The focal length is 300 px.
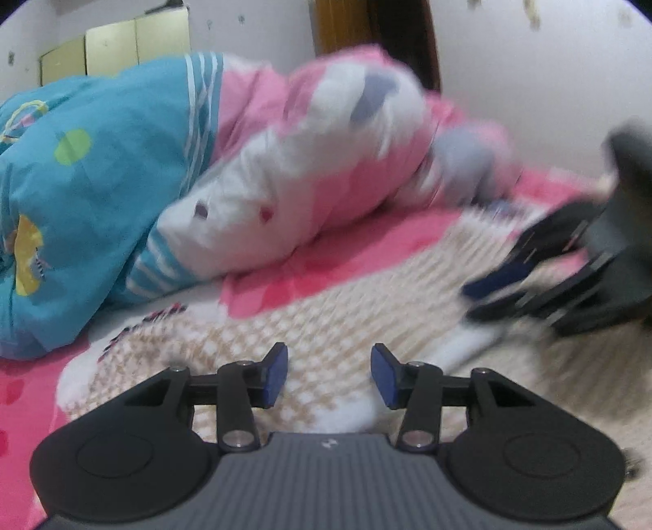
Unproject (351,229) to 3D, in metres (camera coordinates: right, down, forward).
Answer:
(0.036, -0.081, 0.462)

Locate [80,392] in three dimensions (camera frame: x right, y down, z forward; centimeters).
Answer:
(-24.3, 10.8, 21.5)

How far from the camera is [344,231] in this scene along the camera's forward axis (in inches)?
17.97

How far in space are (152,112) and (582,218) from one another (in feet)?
1.535

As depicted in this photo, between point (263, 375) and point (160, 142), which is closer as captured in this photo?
point (263, 375)

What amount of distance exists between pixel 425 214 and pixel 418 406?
0.465m

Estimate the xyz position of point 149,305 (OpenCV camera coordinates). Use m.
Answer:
(-0.222, 0.028, 0.337)

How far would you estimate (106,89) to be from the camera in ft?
0.891

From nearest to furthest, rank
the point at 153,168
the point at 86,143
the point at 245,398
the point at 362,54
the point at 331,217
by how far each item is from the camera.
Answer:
the point at 245,398
the point at 86,143
the point at 153,168
the point at 331,217
the point at 362,54

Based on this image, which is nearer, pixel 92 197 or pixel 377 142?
pixel 92 197

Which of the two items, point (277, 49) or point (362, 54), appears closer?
point (362, 54)

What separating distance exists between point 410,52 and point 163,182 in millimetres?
2497

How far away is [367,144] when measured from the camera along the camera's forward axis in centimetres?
34.1

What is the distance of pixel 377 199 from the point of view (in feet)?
1.415

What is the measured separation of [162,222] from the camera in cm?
31.2

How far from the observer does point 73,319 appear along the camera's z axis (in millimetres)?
262

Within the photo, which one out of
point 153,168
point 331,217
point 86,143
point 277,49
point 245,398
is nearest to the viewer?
point 245,398

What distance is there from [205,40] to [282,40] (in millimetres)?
611

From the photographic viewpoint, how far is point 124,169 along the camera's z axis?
0.283 m

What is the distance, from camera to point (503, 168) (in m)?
0.494

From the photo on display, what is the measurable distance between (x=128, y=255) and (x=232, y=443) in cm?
32.3

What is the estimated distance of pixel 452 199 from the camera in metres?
0.495

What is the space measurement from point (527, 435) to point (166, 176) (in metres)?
0.407
